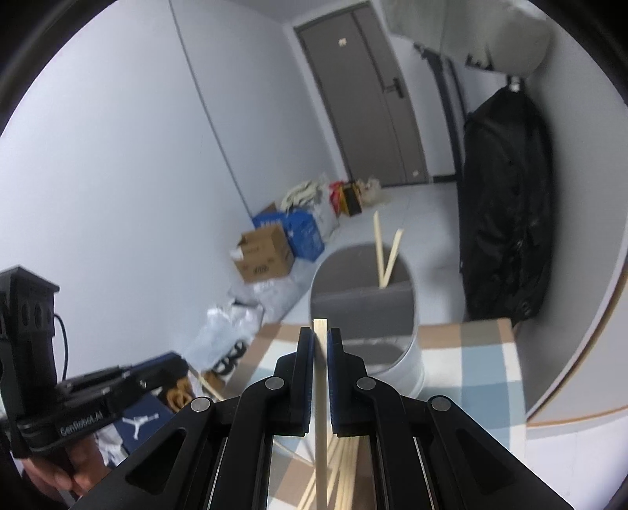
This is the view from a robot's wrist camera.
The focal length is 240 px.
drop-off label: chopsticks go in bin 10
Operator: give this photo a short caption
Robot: a gripper picking up a wooden stick
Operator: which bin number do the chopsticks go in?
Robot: bin 10
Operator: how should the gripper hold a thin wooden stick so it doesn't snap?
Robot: gently, with light even pressure
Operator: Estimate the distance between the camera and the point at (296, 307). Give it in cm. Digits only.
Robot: 113.4
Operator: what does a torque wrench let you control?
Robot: how tightly a bolt is turned
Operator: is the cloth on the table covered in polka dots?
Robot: no, it's checked
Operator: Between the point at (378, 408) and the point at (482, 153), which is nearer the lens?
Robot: point at (378, 408)
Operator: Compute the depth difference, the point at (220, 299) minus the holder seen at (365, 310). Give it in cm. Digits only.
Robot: 89.5
